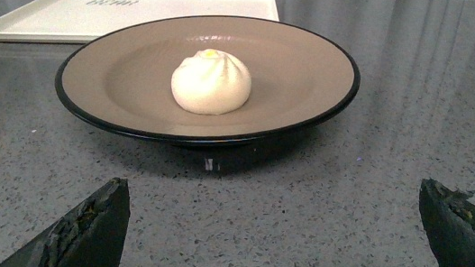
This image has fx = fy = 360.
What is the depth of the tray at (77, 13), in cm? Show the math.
Physical size ~ 38.0 cm
Opposite edges: (6, 13), (277, 13)
Size in the image = 277 - 6 = 271 px
Depth = focal length * physical size / size in the image = 360 * 38.0 / 271 = 50.5 cm
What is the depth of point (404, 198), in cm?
22.0
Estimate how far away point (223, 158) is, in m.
0.250
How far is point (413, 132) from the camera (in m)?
0.283
